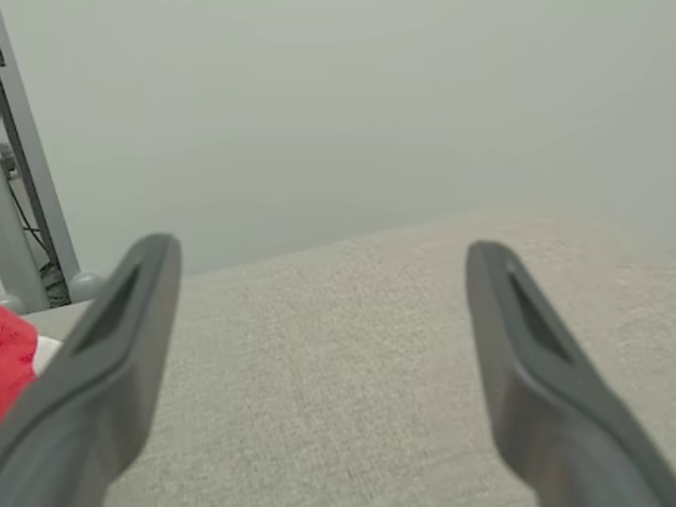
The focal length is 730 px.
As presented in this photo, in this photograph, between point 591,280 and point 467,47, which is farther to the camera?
point 467,47

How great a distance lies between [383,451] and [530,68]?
1.897 ft

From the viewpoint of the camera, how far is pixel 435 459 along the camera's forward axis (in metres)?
0.28

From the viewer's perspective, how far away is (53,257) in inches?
29.80

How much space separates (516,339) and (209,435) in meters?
0.24

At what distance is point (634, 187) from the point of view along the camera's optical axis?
2.797 ft

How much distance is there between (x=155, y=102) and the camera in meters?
0.69

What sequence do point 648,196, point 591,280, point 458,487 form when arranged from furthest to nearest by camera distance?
point 648,196 > point 591,280 > point 458,487

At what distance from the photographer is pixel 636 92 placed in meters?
0.80

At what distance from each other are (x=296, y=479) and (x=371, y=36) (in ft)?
1.74

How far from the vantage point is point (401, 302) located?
0.39 m

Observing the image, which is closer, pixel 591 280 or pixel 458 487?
pixel 458 487

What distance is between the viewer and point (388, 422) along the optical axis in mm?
305

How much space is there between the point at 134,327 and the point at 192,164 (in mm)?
660

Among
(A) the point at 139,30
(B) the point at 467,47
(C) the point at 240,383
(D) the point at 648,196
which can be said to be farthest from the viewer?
(D) the point at 648,196

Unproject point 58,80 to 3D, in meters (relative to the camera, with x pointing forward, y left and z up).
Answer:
(0.669, 0.265, 0.164)

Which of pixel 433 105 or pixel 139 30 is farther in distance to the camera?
pixel 433 105

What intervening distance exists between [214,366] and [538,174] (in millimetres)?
564

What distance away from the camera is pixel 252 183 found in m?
0.75

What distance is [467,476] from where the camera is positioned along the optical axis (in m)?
0.27

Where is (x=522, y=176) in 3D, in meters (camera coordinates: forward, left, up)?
(0.814, -0.208, 0.089)

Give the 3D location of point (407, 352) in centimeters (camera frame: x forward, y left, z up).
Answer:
(34.6, -3.3, -4.7)

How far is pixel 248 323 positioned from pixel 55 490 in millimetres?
321
